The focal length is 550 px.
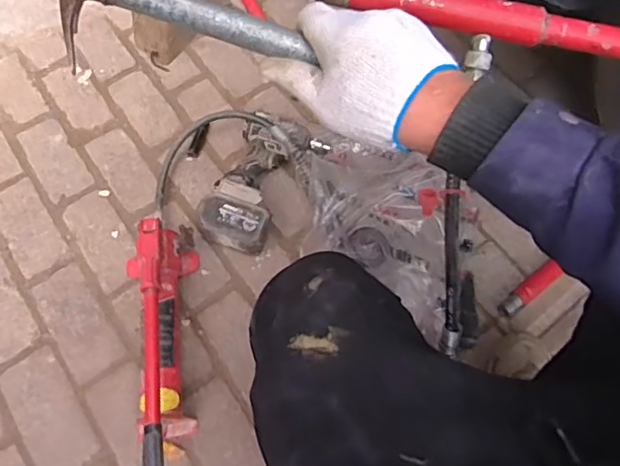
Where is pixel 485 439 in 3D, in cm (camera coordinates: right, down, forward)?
(14.7, 17.0, 53.2)

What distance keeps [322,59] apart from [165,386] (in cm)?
57.6

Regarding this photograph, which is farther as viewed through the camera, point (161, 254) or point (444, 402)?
point (161, 254)

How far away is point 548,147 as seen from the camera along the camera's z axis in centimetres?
36.3

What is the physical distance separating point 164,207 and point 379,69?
69.0cm

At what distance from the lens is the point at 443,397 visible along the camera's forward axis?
0.554 m

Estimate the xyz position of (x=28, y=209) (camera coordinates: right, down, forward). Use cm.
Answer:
(-51.7, -4.4, 96.7)

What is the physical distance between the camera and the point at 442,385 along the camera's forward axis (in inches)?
22.02

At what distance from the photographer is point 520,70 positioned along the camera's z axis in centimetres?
118.0

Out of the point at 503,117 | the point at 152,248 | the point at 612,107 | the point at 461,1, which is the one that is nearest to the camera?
the point at 503,117

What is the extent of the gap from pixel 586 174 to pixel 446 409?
274 millimetres

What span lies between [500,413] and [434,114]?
0.294 metres

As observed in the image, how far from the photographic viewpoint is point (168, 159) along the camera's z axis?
100.1 cm

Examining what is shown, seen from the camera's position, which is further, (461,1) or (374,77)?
(461,1)

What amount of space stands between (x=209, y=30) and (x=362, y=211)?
0.654m

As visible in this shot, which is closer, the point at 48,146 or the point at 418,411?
the point at 418,411

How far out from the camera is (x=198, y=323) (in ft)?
3.031

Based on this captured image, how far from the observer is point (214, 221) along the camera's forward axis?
3.009 feet

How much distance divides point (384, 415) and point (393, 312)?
13.1cm

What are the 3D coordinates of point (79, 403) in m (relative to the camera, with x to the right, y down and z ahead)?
(-0.359, 0.254, 0.871)

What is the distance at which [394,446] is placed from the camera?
0.556 meters

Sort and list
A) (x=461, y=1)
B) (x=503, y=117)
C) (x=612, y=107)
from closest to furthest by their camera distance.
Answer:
(x=503, y=117) < (x=461, y=1) < (x=612, y=107)

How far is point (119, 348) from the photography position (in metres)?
0.902
